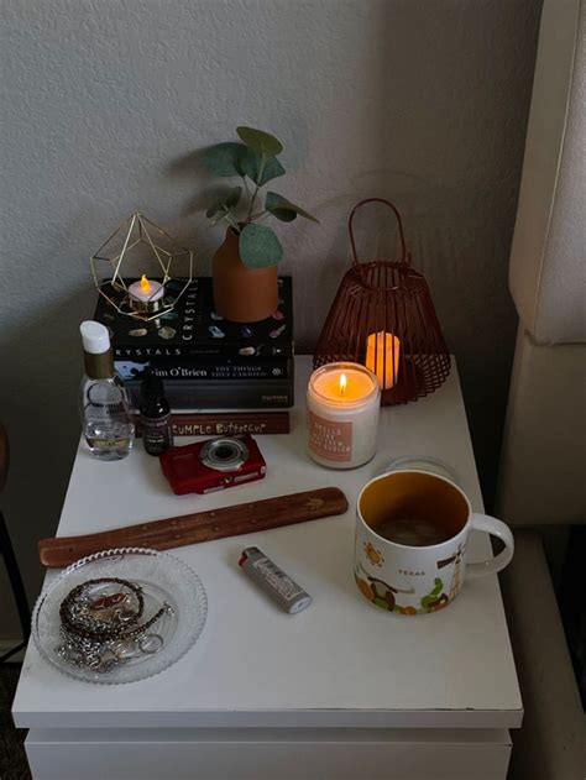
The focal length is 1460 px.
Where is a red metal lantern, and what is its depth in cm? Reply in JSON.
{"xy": [387, 324], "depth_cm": 136.5}
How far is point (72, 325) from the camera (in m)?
1.465
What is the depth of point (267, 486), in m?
1.286
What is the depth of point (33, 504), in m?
1.633
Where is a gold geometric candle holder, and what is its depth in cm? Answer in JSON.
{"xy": [136, 263], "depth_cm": 141.1}
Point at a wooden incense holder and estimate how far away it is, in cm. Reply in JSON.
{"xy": [197, 527], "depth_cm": 123.6}
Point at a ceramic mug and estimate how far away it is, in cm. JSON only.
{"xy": [418, 542], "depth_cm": 121.0}
